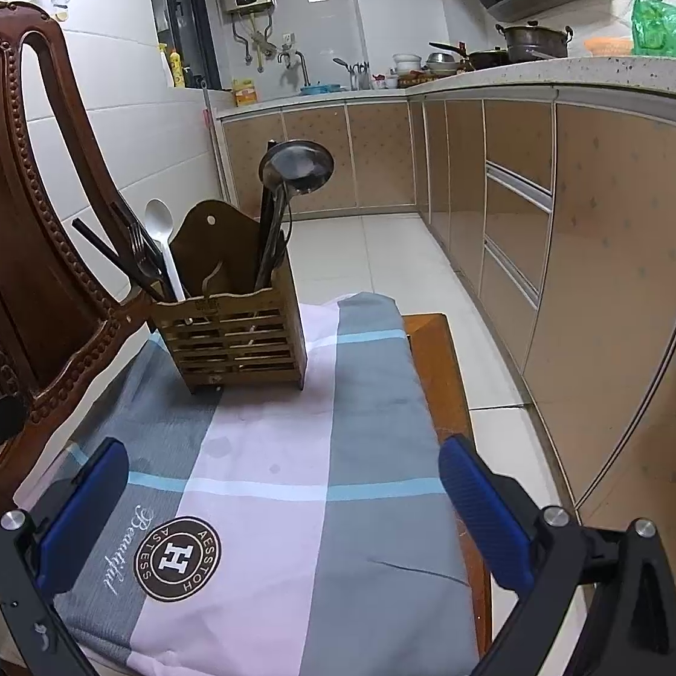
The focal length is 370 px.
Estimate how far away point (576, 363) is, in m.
0.554
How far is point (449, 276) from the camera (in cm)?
144.4
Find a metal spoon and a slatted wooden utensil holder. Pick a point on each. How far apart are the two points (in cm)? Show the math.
Metal spoon: at (159, 223), depth ~ 39.9 cm
Slatted wooden utensil holder: at (230, 334), depth ~ 37.4 cm
Difference in the image plane ~ 15.7 cm
Depth difference = 39.9 - 37.4 = 2.5 cm
Straight-line distance = sqrt(difference in the image plane**2 + depth difference**2) = sqrt(15.7**2 + 2.5**2) = 15.9 cm
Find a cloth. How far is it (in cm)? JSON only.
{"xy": [330, 605], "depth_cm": 20.1}
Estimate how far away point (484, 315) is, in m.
1.140
